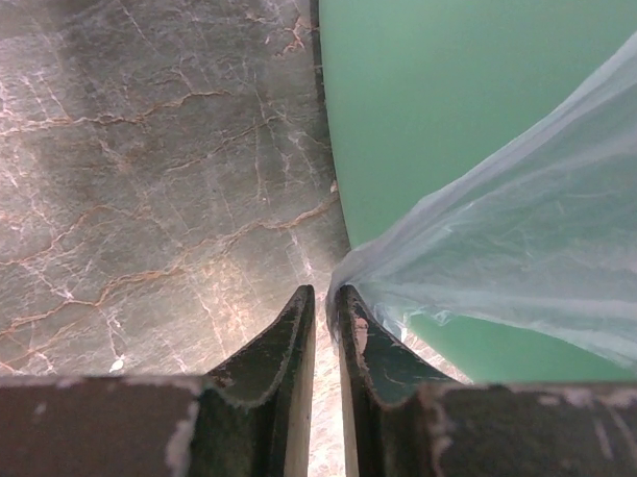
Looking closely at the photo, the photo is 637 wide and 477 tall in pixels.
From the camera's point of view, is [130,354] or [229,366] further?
[130,354]

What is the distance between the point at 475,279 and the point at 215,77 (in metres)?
0.11

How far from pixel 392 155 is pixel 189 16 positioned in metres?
0.08

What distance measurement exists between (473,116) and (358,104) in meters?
0.05

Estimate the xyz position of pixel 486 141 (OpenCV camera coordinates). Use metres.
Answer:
(0.053, -0.031, 0.139)

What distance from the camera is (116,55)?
0.443 feet

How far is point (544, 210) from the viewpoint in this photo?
0.13 meters

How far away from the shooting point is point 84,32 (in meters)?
0.13

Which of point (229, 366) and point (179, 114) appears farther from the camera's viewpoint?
point (179, 114)

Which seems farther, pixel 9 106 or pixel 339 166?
pixel 339 166

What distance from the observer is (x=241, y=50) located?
0.15 metres

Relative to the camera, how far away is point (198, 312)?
0.568 feet

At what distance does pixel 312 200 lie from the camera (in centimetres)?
18.4

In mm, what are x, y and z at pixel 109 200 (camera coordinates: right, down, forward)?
(-67, -12, 146)

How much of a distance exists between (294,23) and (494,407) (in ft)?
0.51

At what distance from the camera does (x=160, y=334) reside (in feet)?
0.55

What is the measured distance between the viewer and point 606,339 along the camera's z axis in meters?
0.13
